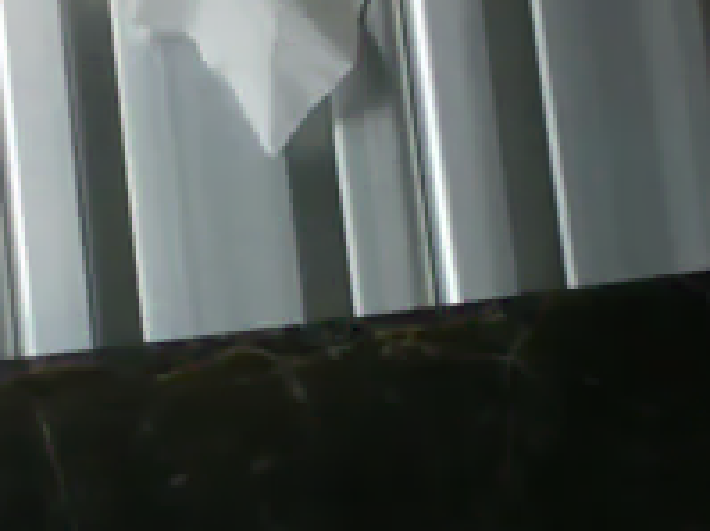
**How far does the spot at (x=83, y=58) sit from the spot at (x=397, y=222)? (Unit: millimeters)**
Approx. 67 millimeters.

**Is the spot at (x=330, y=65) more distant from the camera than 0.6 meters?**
No.

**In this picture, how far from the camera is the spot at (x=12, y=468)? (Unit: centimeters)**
Approx. 28.9 centimeters.

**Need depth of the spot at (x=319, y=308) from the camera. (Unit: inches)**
Approx. 11.6 inches.

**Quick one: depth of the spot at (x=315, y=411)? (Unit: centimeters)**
Approx. 29.2 centimeters.

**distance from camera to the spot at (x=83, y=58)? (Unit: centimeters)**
Approx. 30.2 centimeters.

